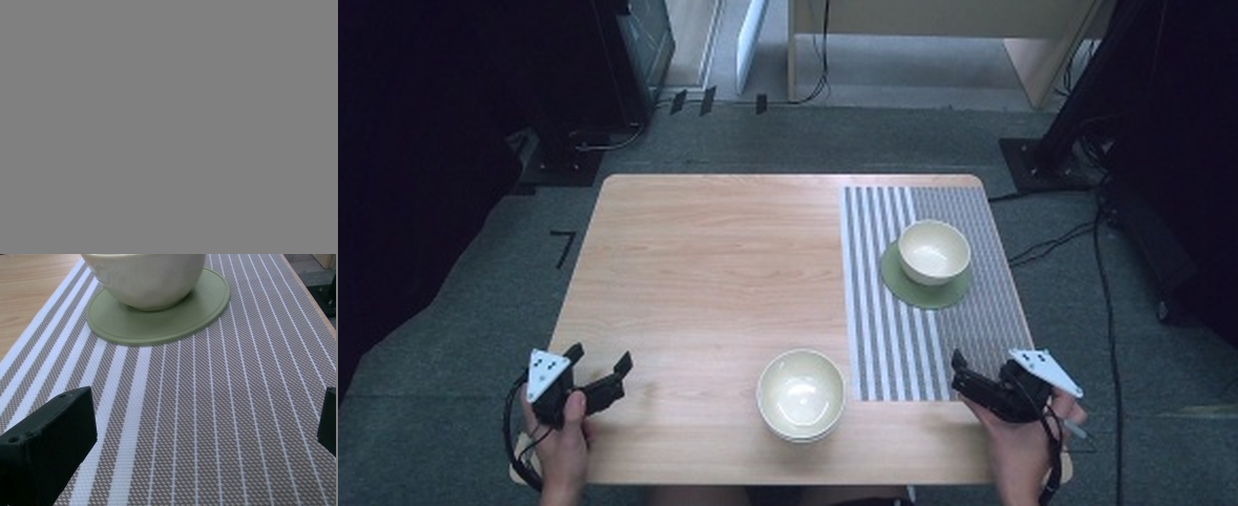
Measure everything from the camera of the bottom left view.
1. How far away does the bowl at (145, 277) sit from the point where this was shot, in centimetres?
It's about 18.6 cm away.
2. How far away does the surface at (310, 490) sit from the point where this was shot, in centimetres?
It's about 11.0 cm away.
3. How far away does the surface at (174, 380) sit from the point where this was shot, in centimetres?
It's about 17.6 cm away.
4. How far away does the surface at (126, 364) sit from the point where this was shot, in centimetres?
It's about 19.8 cm away.
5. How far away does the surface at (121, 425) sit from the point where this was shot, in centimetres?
It's about 15.9 cm away.
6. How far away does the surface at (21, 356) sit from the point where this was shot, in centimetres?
It's about 23.5 cm away.
